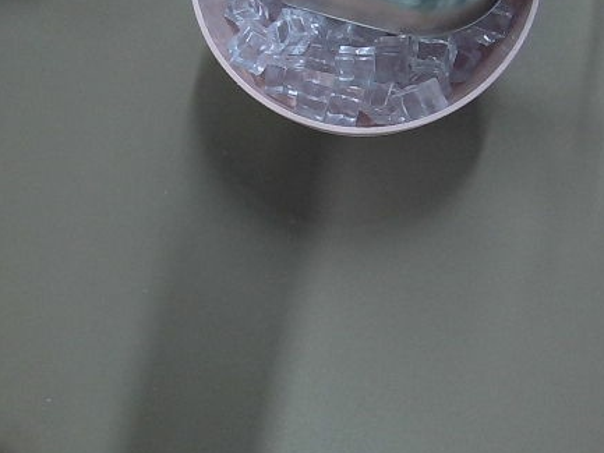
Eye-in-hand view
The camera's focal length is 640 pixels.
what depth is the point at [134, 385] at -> 0.429 m
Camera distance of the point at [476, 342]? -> 0.420 m
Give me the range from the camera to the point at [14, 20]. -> 0.460 m
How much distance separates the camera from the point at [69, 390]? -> 0.431 m
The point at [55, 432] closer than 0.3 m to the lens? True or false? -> false
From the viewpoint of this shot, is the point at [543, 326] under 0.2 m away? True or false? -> false
